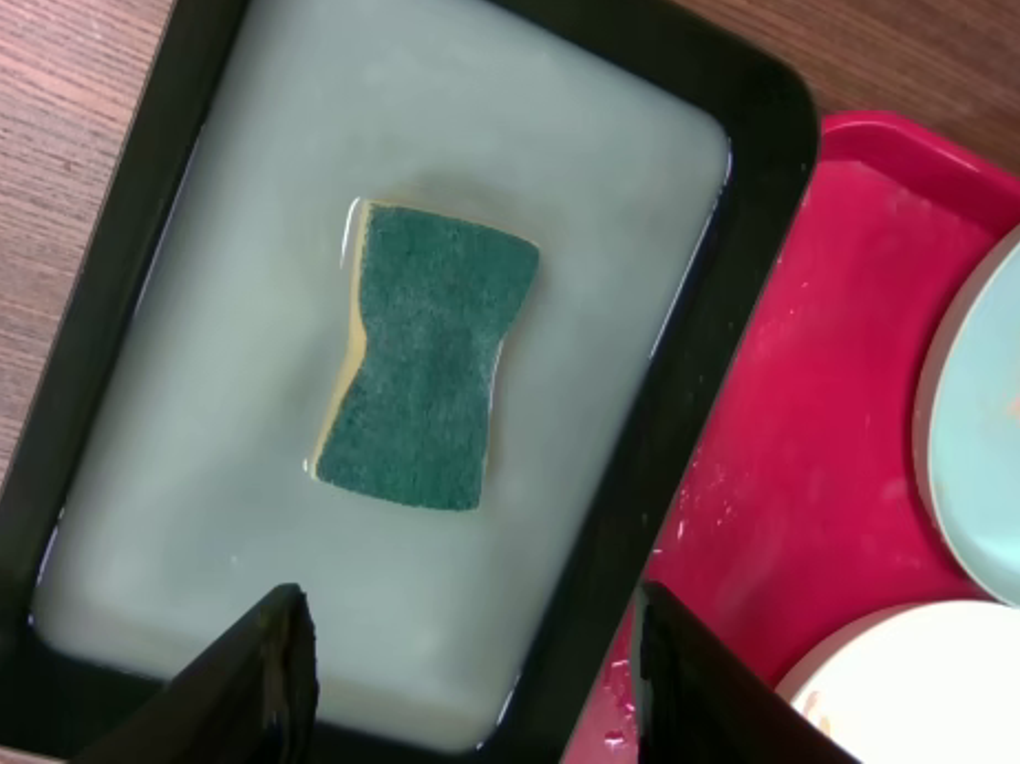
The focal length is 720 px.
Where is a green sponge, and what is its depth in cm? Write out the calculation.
Pixel: (444, 270)
Opposite edges: (381, 498), (451, 220)
Span in pixels = sqrt((451 - 381)^2 + (498 - 220)^2) = 287 px
True span ≈ 8.7 cm
Distance from the camera = focal length * true span / span in pixels = 720 * 8.7 / 287 = 21.8 cm
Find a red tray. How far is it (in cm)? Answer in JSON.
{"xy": [798, 539], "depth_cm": 28.2}
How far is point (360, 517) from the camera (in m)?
0.251
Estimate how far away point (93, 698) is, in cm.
23.1
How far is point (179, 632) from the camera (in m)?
0.245
